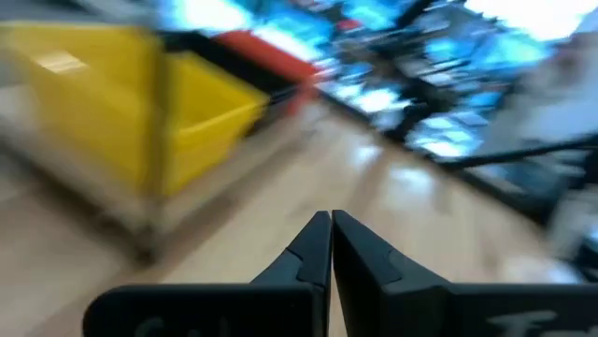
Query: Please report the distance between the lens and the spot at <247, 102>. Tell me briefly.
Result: The spot at <247, 102> appears at a camera distance of 27.8 centimeters.
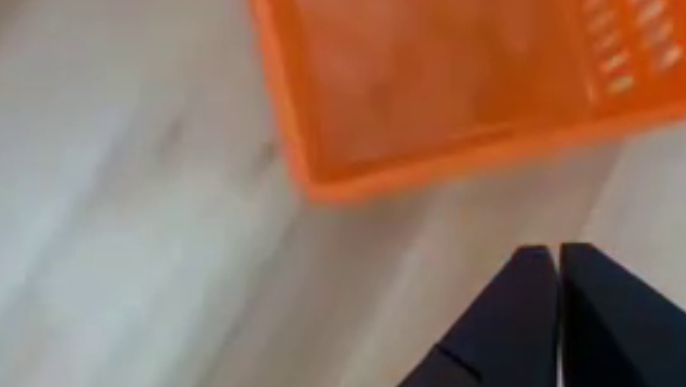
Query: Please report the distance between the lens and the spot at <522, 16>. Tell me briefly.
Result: The spot at <522, 16> appears at a camera distance of 25.6 centimeters.
